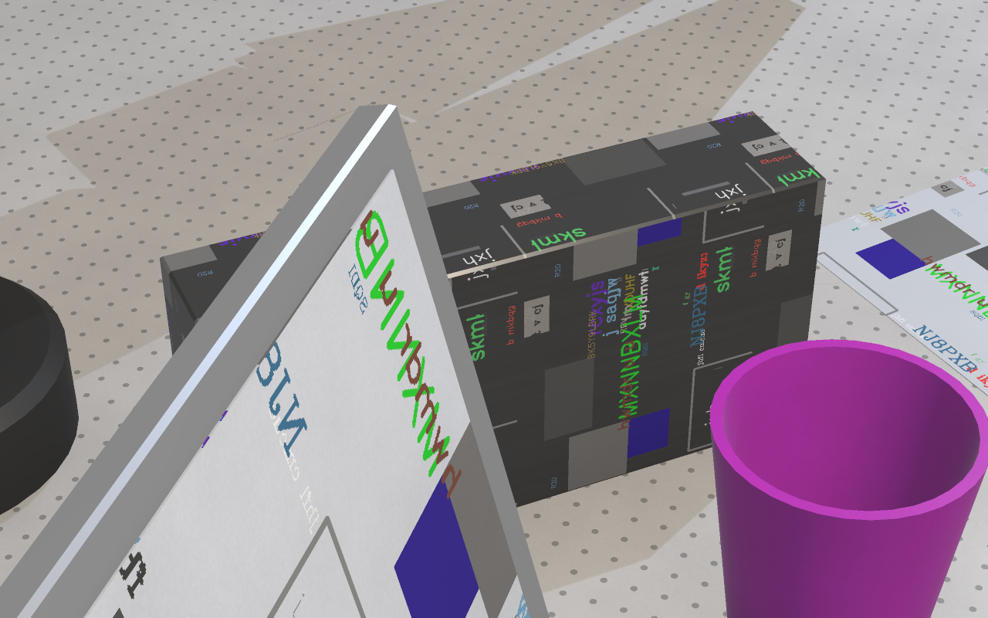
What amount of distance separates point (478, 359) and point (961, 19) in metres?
0.35

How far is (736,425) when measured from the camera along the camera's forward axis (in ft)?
1.58

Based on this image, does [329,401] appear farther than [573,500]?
No

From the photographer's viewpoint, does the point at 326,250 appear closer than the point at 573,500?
Yes

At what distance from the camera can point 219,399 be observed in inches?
11.64

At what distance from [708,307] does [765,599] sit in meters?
0.10

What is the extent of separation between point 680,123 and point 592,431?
0.675 feet

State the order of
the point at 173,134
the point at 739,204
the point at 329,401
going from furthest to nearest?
1. the point at 173,134
2. the point at 739,204
3. the point at 329,401

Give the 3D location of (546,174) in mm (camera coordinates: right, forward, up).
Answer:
(14, 533, 37)

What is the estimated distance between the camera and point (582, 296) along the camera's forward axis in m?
0.52

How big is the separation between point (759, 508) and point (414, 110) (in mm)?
319

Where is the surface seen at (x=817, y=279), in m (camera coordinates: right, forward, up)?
(0.106, 0.642, 0.010)

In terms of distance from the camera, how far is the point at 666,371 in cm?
54.8

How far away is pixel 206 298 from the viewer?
48.8 cm

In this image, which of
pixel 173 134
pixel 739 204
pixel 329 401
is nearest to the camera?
pixel 329 401

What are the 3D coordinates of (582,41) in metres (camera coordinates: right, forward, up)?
(0.035, 0.772, 0.106)

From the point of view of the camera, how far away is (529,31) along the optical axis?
0.78 m

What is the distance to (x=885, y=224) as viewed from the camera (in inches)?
26.27

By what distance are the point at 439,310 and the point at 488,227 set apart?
0.14 m

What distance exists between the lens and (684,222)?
51.9 centimetres

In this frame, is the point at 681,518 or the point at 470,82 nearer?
the point at 681,518

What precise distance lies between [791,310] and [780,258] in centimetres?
2.1

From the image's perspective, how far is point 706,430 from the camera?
1.865 feet
